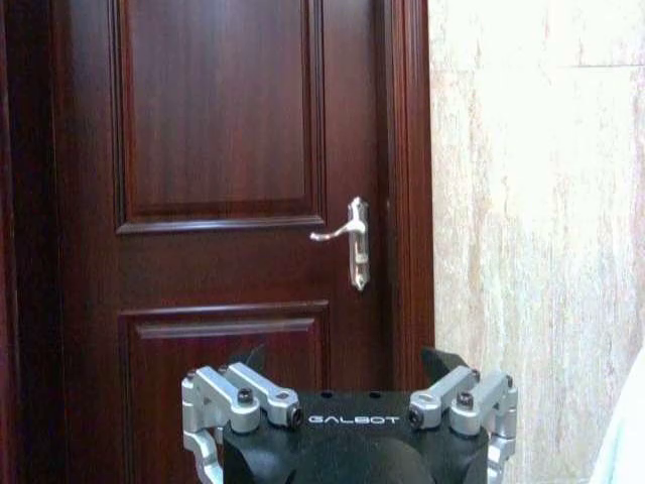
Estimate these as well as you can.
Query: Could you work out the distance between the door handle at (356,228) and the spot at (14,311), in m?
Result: 0.629 m.
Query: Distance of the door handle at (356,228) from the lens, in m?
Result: 0.667 m.
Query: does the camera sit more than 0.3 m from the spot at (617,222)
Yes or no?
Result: Yes.
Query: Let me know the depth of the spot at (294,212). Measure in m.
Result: 0.696 m.
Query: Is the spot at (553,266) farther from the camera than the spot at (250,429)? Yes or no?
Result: Yes.
